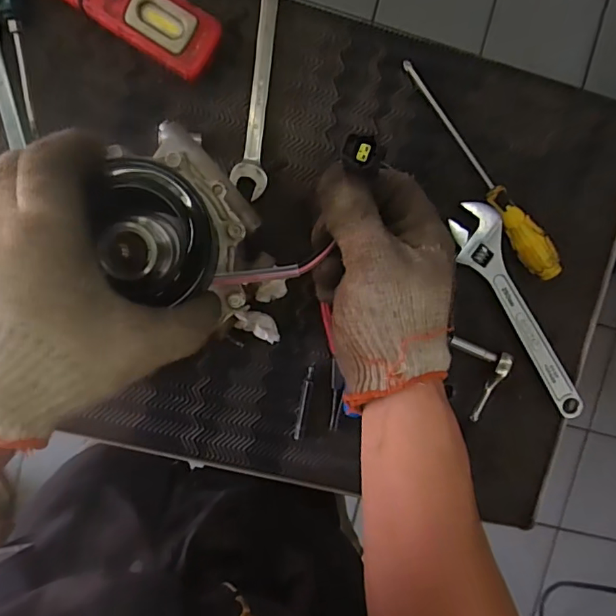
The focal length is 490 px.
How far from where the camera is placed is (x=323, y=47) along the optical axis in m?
0.47

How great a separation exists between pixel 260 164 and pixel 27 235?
284 millimetres

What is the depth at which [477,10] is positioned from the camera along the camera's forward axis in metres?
1.31

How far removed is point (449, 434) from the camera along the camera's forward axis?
294 mm

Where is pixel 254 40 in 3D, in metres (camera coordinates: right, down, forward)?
(-0.050, -0.252, 0.463)

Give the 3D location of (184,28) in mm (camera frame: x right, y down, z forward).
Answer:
(-107, -243, 427)

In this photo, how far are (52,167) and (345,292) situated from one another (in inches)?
6.52

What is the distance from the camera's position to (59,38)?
1.451 feet

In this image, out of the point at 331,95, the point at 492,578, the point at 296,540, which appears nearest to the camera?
the point at 492,578

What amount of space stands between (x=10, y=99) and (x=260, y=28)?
235 millimetres

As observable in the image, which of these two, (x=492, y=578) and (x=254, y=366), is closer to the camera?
(x=492, y=578)

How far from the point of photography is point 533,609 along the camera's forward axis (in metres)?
1.50

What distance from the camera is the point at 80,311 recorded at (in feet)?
0.77

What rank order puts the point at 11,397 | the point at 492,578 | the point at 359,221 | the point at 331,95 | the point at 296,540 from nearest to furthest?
the point at 11,397 → the point at 359,221 → the point at 492,578 → the point at 296,540 → the point at 331,95

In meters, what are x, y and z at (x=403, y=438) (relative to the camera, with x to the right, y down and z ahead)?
(0.057, 0.078, 0.297)

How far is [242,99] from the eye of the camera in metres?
0.47

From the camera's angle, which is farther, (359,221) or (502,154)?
(502,154)

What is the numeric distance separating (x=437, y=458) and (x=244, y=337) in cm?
24.2

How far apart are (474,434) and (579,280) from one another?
7.59 inches

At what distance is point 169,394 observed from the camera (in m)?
0.49

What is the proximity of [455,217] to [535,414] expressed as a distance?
22.6 cm

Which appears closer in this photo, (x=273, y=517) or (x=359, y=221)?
(x=359, y=221)

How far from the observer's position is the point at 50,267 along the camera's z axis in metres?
0.23
